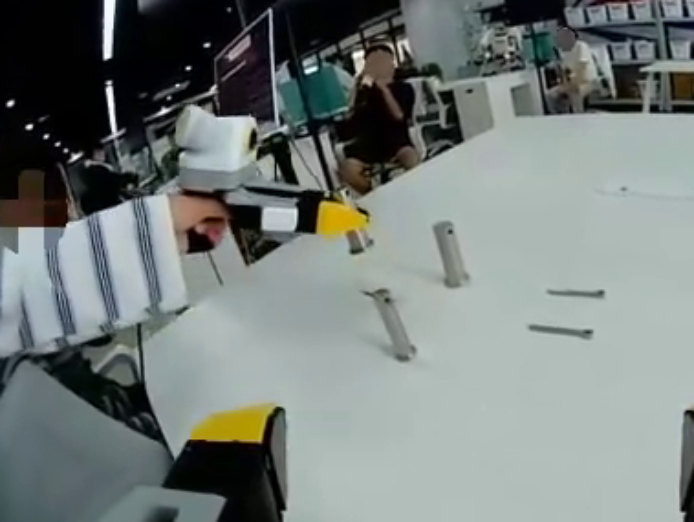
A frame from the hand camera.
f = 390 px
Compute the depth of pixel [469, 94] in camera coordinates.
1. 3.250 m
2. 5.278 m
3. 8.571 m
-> 1
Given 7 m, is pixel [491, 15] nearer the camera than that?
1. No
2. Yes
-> 2
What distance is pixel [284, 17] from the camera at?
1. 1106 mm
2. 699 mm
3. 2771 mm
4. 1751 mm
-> 4
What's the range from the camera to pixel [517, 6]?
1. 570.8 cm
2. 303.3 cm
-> 2
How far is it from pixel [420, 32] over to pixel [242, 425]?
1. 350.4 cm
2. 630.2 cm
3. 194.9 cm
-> 2
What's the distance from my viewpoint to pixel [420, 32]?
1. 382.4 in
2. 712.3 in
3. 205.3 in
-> 3
